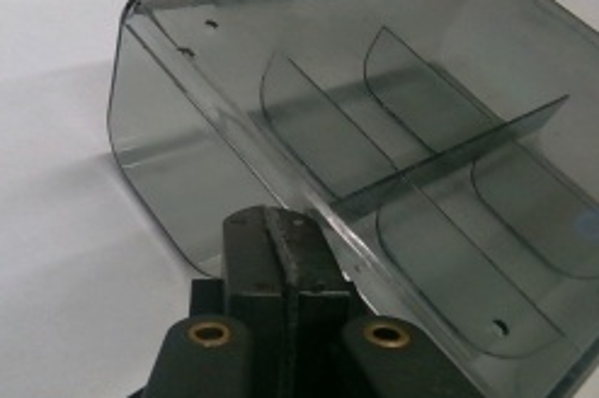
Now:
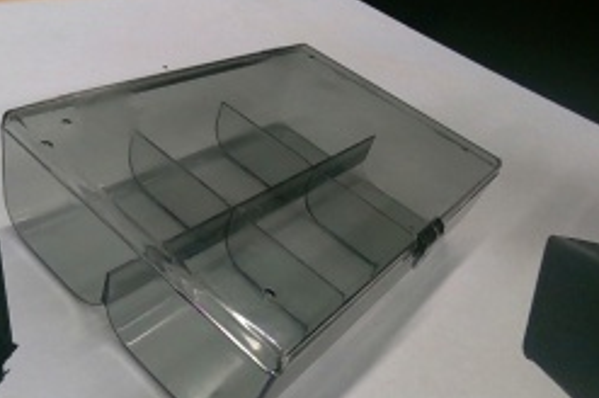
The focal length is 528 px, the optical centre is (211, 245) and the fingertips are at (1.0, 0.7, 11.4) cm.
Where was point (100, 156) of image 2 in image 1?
[243, 75]
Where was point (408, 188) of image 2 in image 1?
[590, 169]
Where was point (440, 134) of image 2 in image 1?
out of view
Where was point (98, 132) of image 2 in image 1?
[249, 43]
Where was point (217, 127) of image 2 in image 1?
[367, 57]
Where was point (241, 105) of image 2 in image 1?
[401, 31]
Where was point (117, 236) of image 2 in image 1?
[259, 183]
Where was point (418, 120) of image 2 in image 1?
out of view
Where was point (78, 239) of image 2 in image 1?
[201, 181]
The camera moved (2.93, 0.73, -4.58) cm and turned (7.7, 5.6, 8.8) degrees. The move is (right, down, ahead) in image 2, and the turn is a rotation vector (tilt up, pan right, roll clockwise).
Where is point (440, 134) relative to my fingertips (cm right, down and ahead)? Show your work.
In image 1: out of view, so can't triangulate
Depth ≈ 25.6 cm
Right of the camera = (x - centre x) × depth / focal length = (440 - 211) × 25.6 / 528 = 11.1 cm
Down from the camera = (y - centre y) × depth / focal length = (134 - 245) × 25.6 / 528 = -5.4 cm
Offset = (right, down, depth) - fingertips = (11.1, -5.4, 25.6) - (1.0, 0.7, 11.4) = (10.1, -6.1, 14.2) cm
Between the fingers? no
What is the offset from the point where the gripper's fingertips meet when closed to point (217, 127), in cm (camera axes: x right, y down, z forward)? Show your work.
In image 1: (367, 57)
Lens distortion: small
Without the rotation = (367, 57) rotated by (-7.7, -5.6, -8.8) degrees = (284, 120)
Parallax in x = 284 - 217 = 67 px
Pixels from centre = 284 - 211 = 73 px
Depth = (focal length × move right - pixels from centre × move ahead) / parallax = (528 × 2.93 - 73 × (-4.58)) / 67 = (1547.04 - (-334.34)) / 67 = 1881.38 / 67 = 28.1 cm
Right of the camera = (x - centre x) × depth / focal length = (217 - 211) × 28.1 / 528 = 0.3 cm
Down from the camera = (y - centre y) × depth / focal length = (127 - 245) × 28.1 / 528 = -6.3 cm
Offset = (right, down, depth) - fingertips = (0.3, -6.3, 28.1) - (1.0, 0.7, 11.4) = (-0.7, -7.0, 16.7) cm
Between the fingers? no
